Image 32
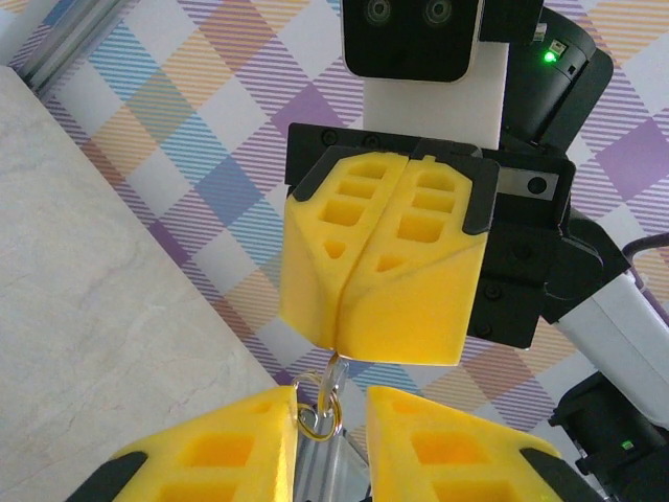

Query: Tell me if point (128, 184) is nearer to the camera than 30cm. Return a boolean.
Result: False
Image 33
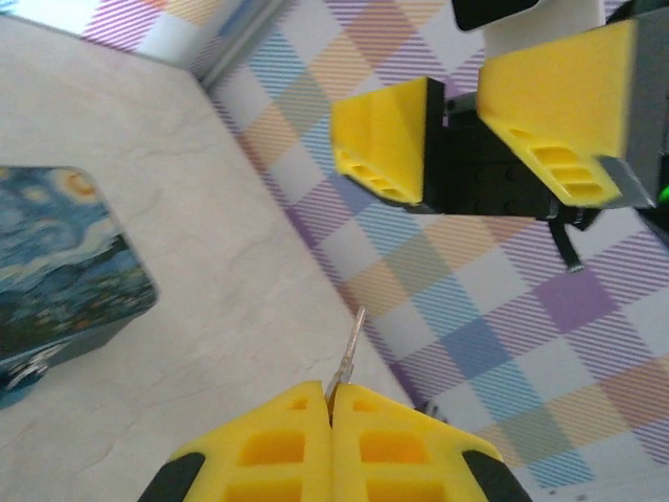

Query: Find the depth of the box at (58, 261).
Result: 26.8cm.
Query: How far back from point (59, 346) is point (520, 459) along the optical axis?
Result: 46.2cm.
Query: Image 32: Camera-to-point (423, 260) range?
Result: 8.5cm.
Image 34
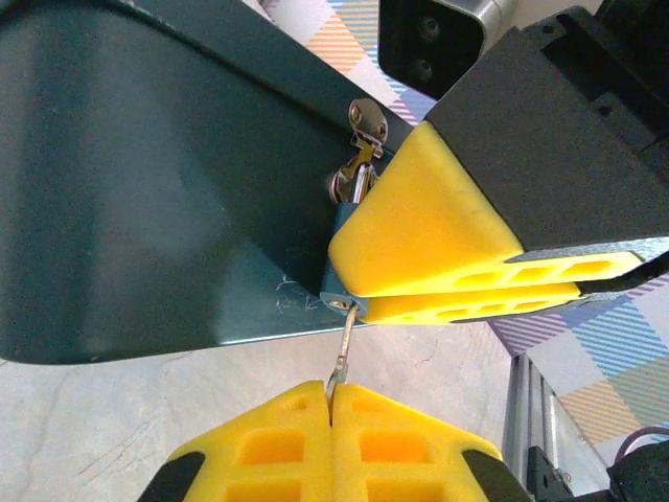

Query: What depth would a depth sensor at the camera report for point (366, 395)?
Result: 8.3cm.
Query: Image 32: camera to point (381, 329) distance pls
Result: 8.3cm.
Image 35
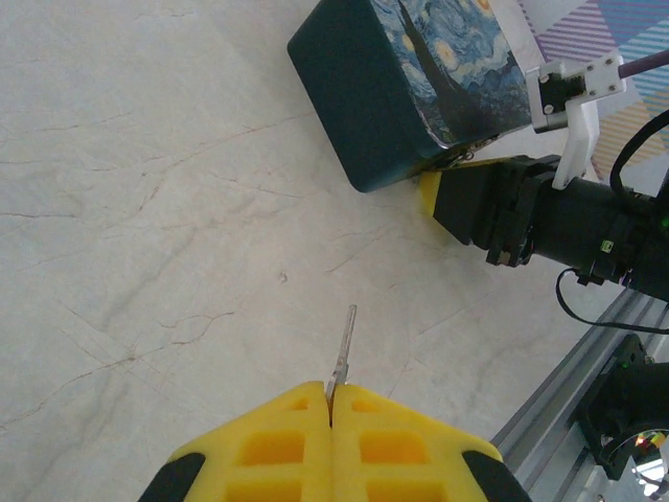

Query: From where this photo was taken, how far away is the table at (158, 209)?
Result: 20.2cm.
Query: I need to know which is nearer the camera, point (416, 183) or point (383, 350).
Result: Point (383, 350).
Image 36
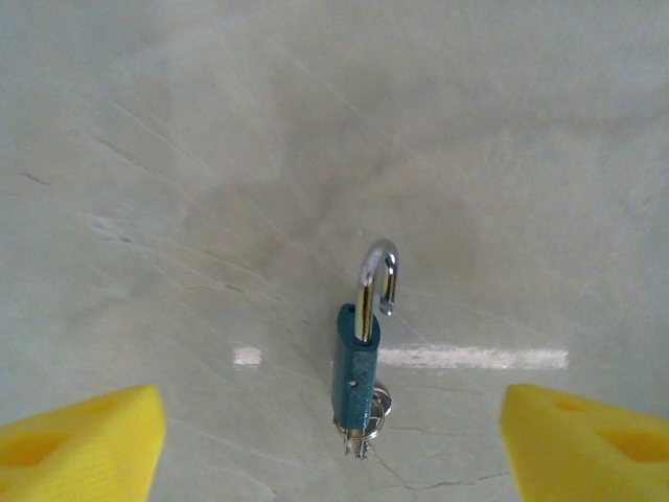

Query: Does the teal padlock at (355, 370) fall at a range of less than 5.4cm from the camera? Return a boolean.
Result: False
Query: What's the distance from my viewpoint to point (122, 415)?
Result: 7.8cm.
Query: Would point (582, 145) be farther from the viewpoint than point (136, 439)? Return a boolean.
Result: True
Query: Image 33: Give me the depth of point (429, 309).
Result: 72.4cm.
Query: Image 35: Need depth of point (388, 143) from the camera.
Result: 25.2cm.
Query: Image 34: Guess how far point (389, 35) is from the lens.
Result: 15.2cm.
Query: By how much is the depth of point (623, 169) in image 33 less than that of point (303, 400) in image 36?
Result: 2.4cm.
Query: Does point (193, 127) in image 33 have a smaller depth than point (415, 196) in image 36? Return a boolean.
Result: False
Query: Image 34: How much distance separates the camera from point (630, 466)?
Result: 31.8cm.
